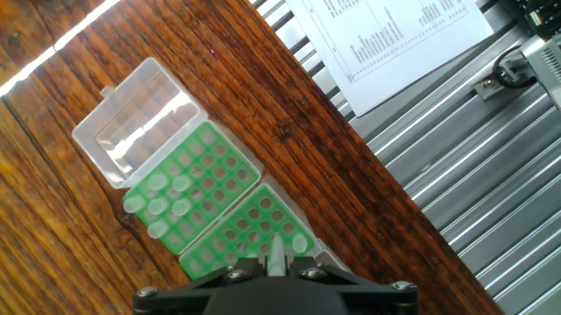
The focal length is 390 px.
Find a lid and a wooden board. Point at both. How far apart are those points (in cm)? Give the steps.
Lid: at (145, 118), depth ≈ 54.1 cm
Wooden board: at (81, 257), depth ≈ 55.6 cm
Offset across the image ≈ 21.5 cm
Depth offset = 55.6 − 54.1 = 1.5 cm
Total distance = √(offset across the image² + depth offset²) = √(21.5² + 1.5²) = 21.6 cm
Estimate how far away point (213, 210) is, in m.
0.414
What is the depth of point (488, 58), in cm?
53.7
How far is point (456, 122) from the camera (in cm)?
54.1
